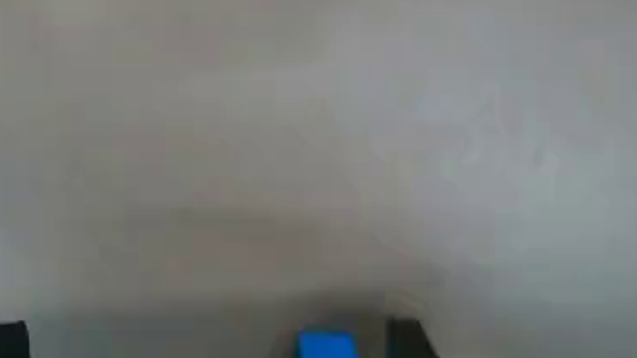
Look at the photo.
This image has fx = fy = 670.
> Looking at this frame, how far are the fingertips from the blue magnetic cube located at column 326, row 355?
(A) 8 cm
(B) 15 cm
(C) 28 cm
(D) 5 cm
(A) 8 cm
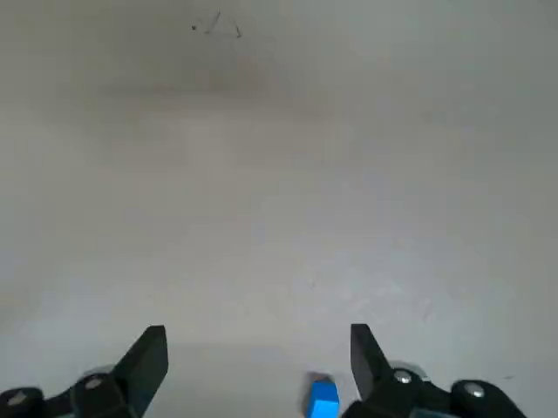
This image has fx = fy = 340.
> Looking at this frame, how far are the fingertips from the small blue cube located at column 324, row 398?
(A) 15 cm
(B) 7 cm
(A) 15 cm
